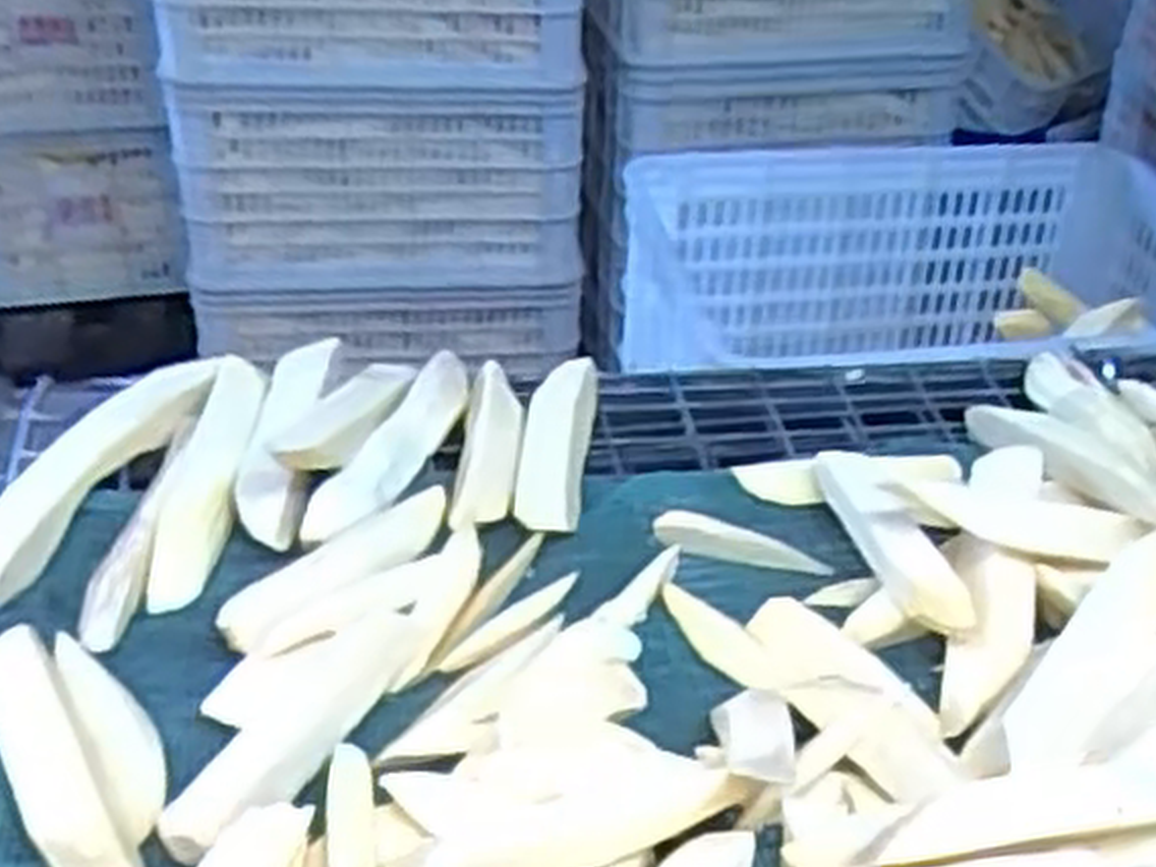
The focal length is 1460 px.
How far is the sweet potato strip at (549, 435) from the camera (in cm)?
86.8
